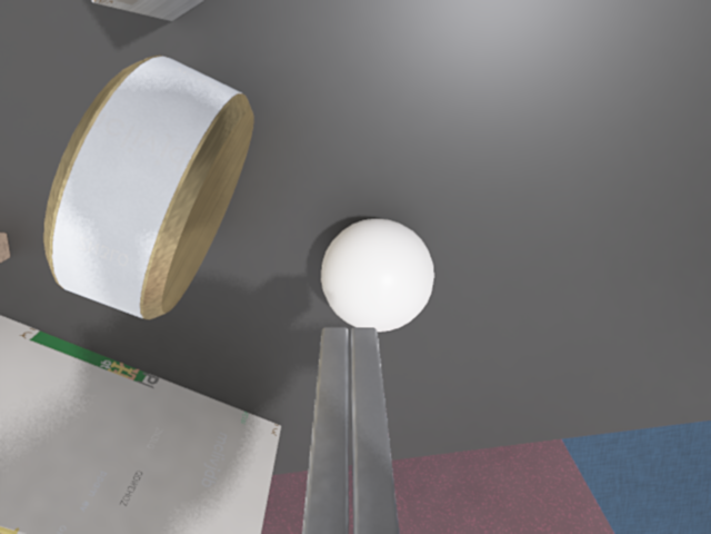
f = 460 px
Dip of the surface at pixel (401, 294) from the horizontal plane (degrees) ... 22°
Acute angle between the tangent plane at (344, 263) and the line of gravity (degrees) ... 39°
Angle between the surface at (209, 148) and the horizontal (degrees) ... 60°
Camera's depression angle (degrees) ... 66°
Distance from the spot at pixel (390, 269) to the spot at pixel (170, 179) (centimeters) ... 8.4cm
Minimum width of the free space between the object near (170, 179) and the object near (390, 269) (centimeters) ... 4.6cm
